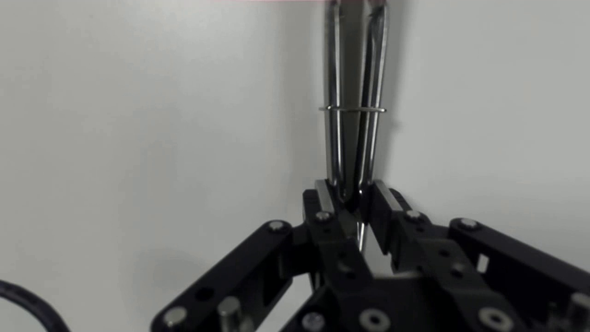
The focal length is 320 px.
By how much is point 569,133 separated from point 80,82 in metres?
0.258

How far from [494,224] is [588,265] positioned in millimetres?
51

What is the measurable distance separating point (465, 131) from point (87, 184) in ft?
0.707

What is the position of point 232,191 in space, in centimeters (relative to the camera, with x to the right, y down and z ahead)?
(-3.3, 1.5, 18.0)

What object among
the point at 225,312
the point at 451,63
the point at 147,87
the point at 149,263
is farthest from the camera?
the point at 149,263

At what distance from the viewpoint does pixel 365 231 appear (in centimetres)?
17.2

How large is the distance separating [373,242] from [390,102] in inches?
3.06

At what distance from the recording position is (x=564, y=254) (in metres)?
0.162

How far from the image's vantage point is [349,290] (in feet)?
0.262

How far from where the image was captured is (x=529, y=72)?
0.488ft

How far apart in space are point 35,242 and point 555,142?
0.305 meters

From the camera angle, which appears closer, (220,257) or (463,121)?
(463,121)

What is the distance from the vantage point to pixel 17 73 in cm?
18.6

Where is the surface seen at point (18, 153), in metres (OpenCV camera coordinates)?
(-0.168, -0.008, 0.195)

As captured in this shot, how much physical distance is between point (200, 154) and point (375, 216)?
0.101 m

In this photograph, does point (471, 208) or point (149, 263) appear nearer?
point (471, 208)

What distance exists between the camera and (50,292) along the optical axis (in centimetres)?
21.1

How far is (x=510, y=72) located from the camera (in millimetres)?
150

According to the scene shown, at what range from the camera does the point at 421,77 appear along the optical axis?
156mm

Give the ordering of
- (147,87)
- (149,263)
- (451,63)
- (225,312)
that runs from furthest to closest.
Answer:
(149,263), (147,87), (451,63), (225,312)

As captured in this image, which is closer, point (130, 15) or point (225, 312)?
point (225, 312)

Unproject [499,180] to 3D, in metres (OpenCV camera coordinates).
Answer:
(0.106, 0.008, 0.160)

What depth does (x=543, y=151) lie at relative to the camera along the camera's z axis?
15.4cm
